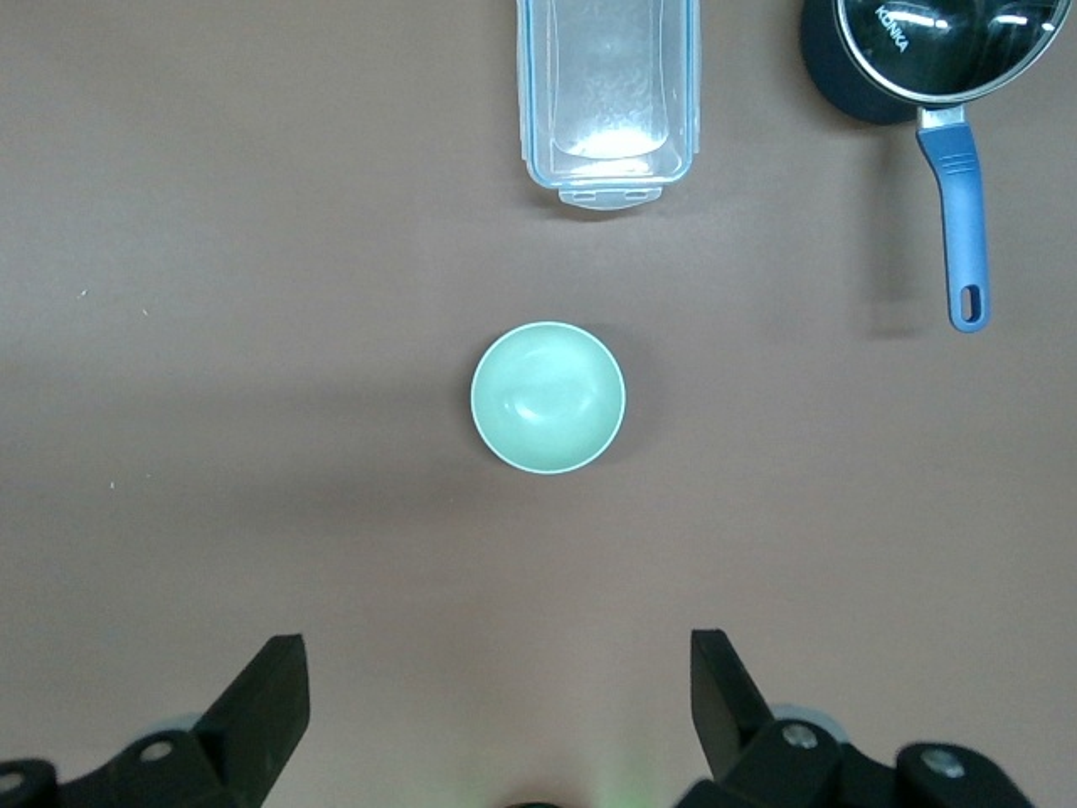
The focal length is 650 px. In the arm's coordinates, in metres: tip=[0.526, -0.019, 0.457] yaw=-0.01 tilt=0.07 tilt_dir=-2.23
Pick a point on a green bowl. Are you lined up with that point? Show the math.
Green bowl: at (547, 386)
Spot straight below the gripper: (545, 390)
Offset right in the picture: about 0.003 m
Offset up in the picture: about 0.004 m
Picture right, in the arm's axes = (cos(yaw), sin(yaw)) = (cos(-0.01), sin(-0.01)) = (1.000, -0.010)
Picture up, in the arm's axes = (-sin(yaw), cos(yaw)) = (0.010, 1.000)
Move = offset right * picture right + offset up * picture up = 0.003 * (1.000, -0.010) + 0.004 * (0.010, 1.000) = (0.003, 0.004) m
New position = tip + move = (0.526, -0.019) + (0.003, 0.004) = (0.529, -0.015) m
Length of the move = sqrt(0.003^2 + 0.004^2) = 0.005 m
Lined up (within 0.02 m)? 0.005 < 0.02, so yes
